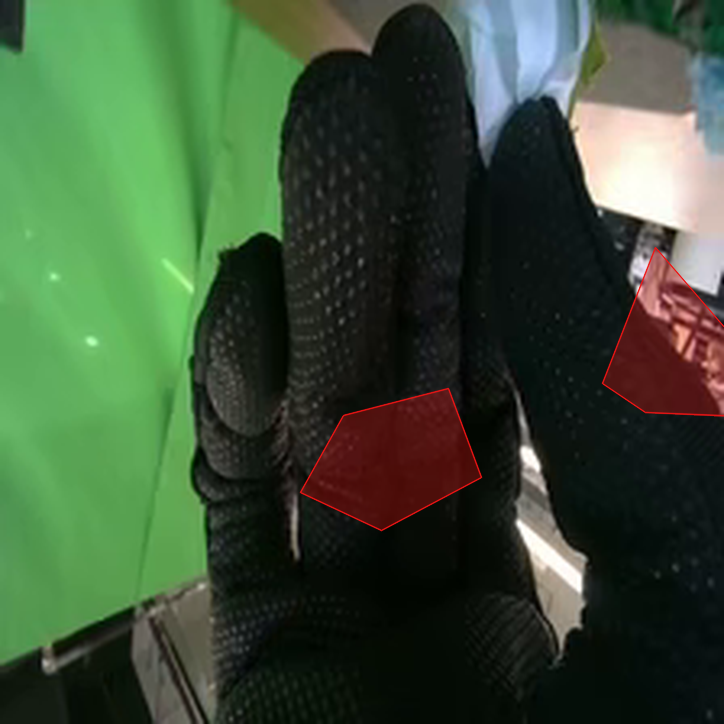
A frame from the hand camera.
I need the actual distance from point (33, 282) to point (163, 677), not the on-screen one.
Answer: 205.7 centimetres.
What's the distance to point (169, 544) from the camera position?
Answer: 124.8 centimetres.
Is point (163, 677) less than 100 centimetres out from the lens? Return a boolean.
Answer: False
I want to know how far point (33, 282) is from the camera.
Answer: 87.3 centimetres.
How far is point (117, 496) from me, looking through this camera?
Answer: 111.6 centimetres.
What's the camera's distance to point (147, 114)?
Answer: 98.3 centimetres.
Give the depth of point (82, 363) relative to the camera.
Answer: 98.4 centimetres.
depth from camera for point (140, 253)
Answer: 104.1 centimetres.
